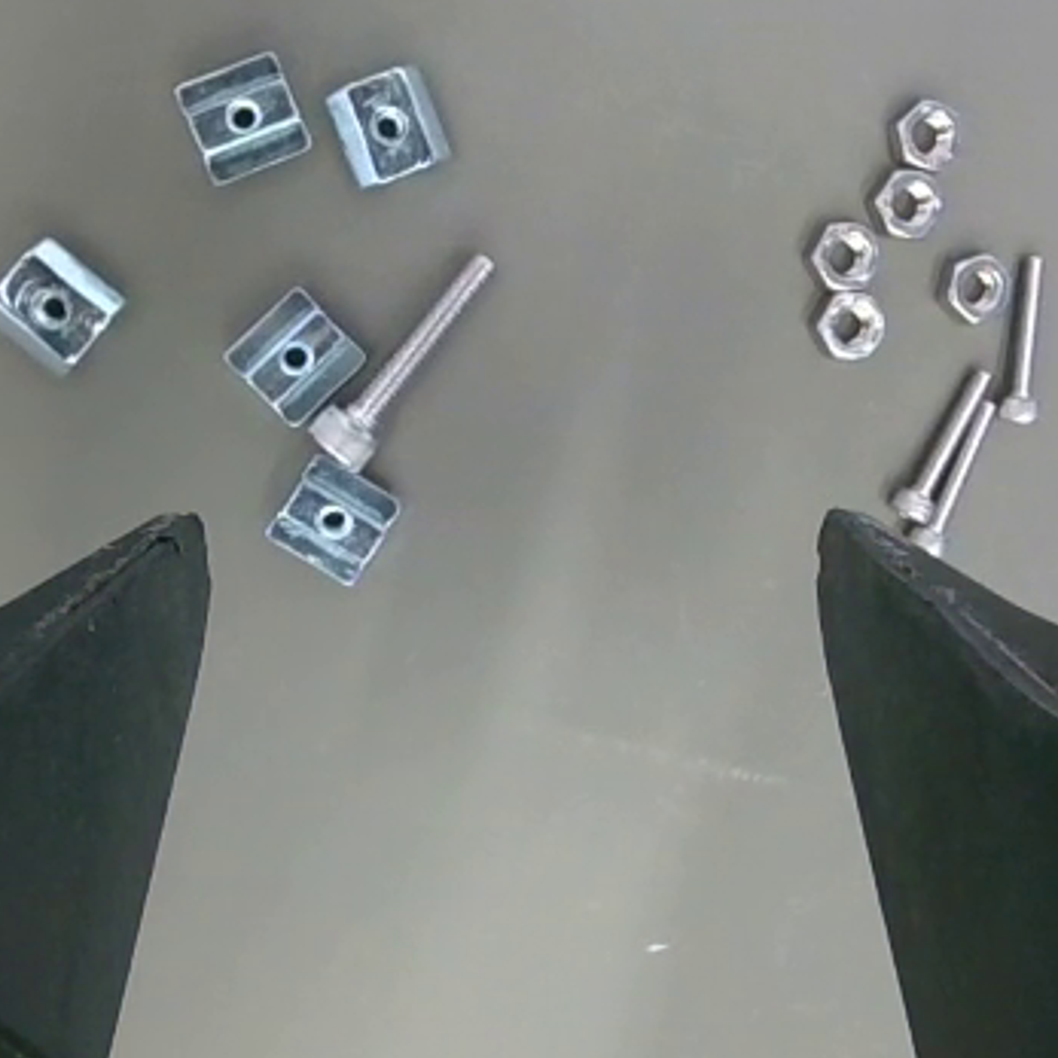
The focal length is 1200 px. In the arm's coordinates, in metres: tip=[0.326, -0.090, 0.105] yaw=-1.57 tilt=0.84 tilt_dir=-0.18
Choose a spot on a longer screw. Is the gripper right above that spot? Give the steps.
Longer screw: pixel (346, 431)
Where the gripper would land: (428, 465)
Gap right in the image: about -0.017 m
Gap up in the image: about 0.008 m
Image right, in the arm's axes = (cos(yaw), sin(yaw)) = (cos(-1.57), sin(-1.57)) = (0.001, -1.000)
Image up, in the arm's axes = (-sin(yaw), cos(yaw)) = (1.000, 0.001)
Move = gap right * image right + gap up * image up = -0.017 * (0.001, -1.000) + 0.008 * (1.000, 0.001) = (0.008, 0.017) m
New position = tip + move = (0.326, -0.090) + (0.008, 0.017) = (0.334, -0.073) m
Length of the move = sqrt(0.008^2 + 0.017^2) = 0.019 m
Lined up (within 0.02 m)? 0.019 < 0.02, so yes
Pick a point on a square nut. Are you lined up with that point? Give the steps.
Square nut: pixel (53, 309)
Where the gripper would land: (428, 465)
Gap right in the image: about -0.070 m
Gap up in the image: about 0.031 m
Image right, in the arm's axes = (cos(yaw), sin(yaw)) = (cos(-1.57), sin(-1.57)) = (0.001, -1.000)
Image up, in the arm's axes = (-sin(yaw), cos(yaw)) = (1.000, 0.001)
Move = gap right * image right + gap up * image up = -0.070 * (0.001, -1.000) + 0.031 * (1.000, 0.001) = (0.031, 0.070) m
New position = tip + move = (0.326, -0.090) + (0.031, 0.070) = (0.357, -0.020) m
Length of the move = sqrt(0.031^2 + 0.070^2) = 0.077 m
Lined up (within 0.02 m)? 0.077 >= 0.02, so no
